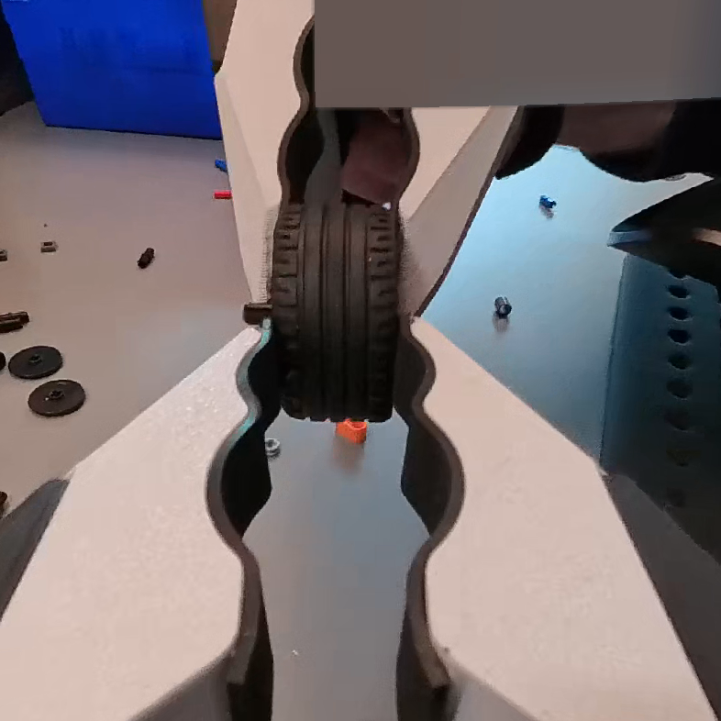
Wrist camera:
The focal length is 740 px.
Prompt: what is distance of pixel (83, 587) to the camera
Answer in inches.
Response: about 3.0 inches

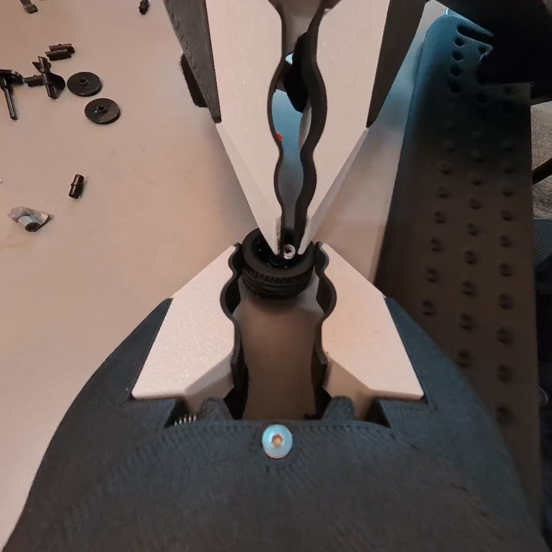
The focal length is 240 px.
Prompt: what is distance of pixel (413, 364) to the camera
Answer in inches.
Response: about 2.7 inches

